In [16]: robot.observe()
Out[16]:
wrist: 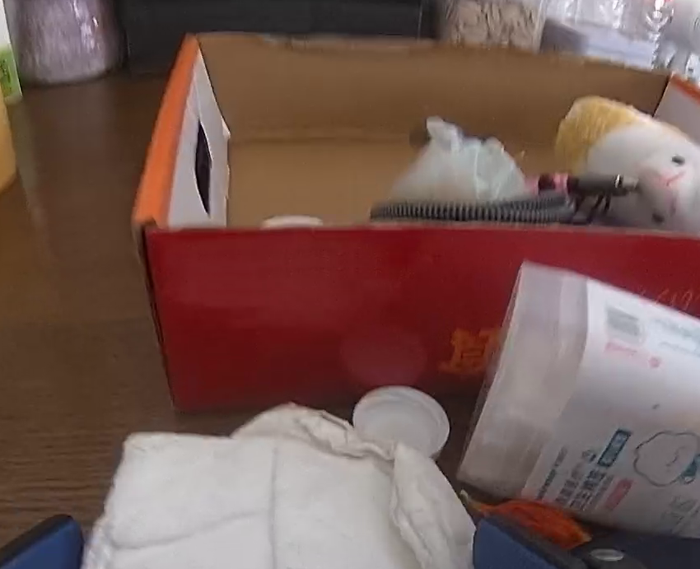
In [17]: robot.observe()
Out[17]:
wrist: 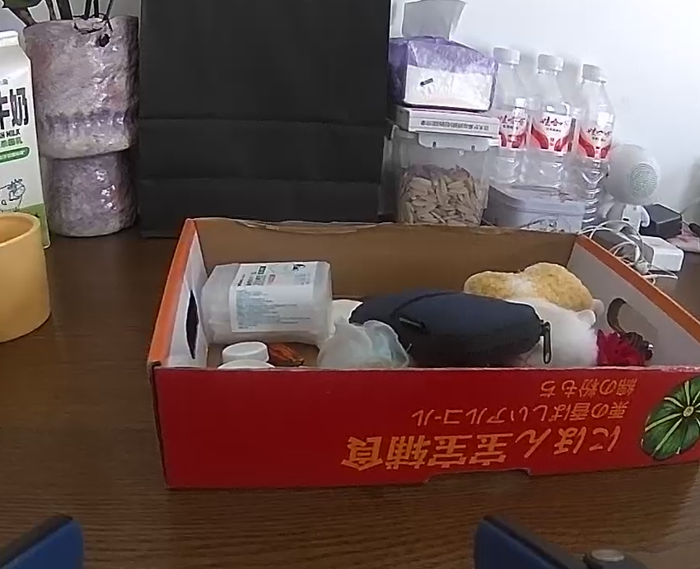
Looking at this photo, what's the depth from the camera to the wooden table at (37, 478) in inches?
10.8
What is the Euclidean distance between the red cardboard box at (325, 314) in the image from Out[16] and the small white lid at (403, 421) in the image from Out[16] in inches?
1.7
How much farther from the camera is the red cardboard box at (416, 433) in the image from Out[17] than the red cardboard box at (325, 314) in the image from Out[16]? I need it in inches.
4.3
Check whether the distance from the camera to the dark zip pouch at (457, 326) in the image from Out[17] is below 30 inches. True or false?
true
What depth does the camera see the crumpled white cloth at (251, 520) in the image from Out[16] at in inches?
5.3
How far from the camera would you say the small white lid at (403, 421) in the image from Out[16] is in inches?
7.3
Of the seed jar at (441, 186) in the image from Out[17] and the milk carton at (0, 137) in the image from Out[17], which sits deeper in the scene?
seed jar
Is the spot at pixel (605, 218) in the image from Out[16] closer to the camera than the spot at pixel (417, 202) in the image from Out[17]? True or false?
true
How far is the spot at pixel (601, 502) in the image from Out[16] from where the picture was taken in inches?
5.9
